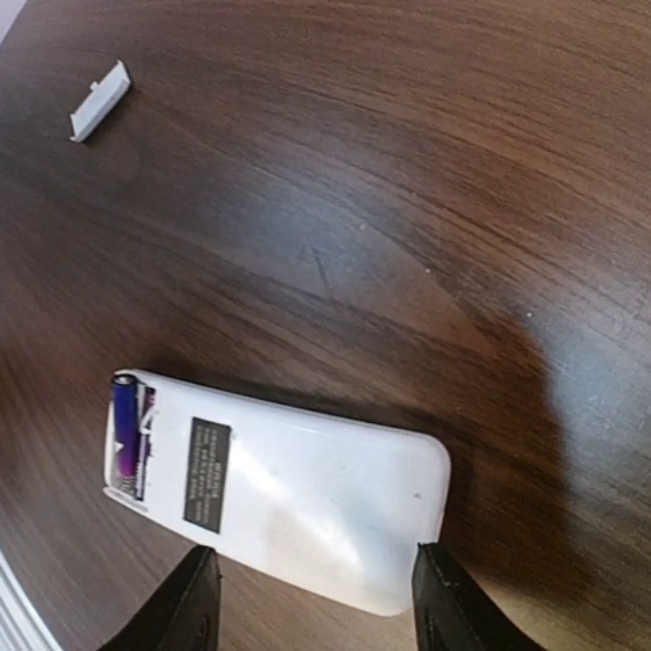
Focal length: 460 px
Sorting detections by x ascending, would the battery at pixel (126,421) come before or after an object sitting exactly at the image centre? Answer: before
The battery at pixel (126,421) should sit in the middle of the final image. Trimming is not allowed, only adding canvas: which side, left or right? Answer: left
